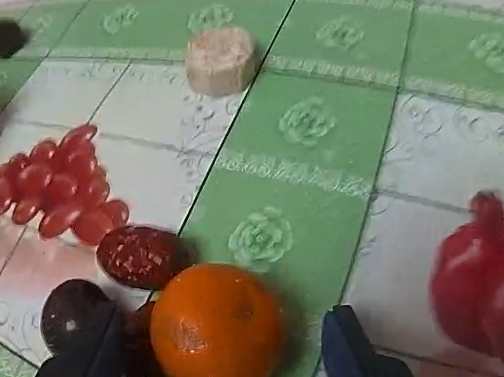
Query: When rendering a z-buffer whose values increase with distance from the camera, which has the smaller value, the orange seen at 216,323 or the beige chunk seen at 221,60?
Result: the orange
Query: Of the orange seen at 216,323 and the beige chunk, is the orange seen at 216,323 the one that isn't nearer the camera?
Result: no
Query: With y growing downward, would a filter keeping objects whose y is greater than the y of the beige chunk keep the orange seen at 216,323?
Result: yes
